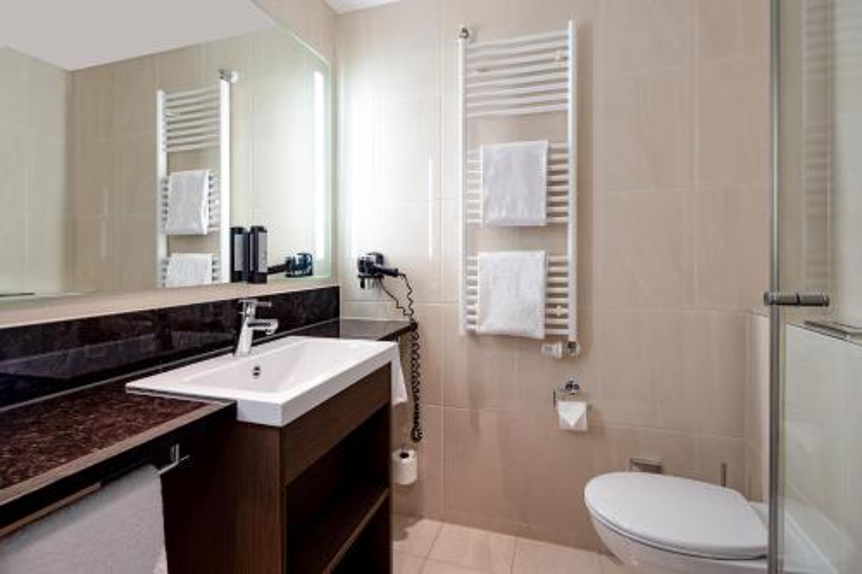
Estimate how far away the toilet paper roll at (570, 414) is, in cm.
161.9
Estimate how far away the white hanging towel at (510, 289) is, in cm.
167.9
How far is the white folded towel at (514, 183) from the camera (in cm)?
166.0
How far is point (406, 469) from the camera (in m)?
1.807
